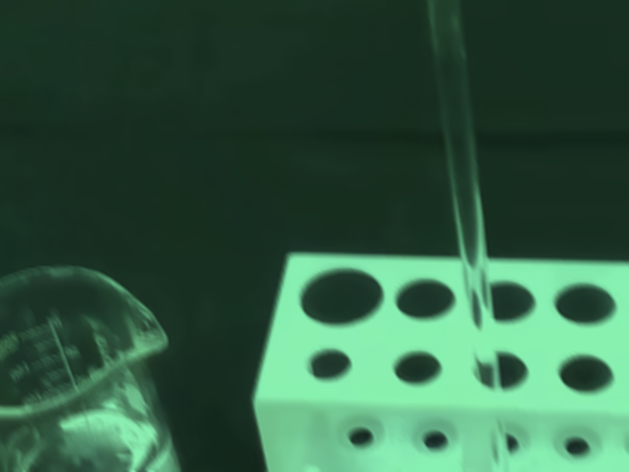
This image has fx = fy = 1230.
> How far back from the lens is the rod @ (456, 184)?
36.0 cm.
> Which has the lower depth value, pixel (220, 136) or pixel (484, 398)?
Pixel (484, 398).
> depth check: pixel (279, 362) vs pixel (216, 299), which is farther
Pixel (216, 299).
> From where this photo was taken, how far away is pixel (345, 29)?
73.1 cm.
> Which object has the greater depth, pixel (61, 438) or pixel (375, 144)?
Pixel (375, 144).
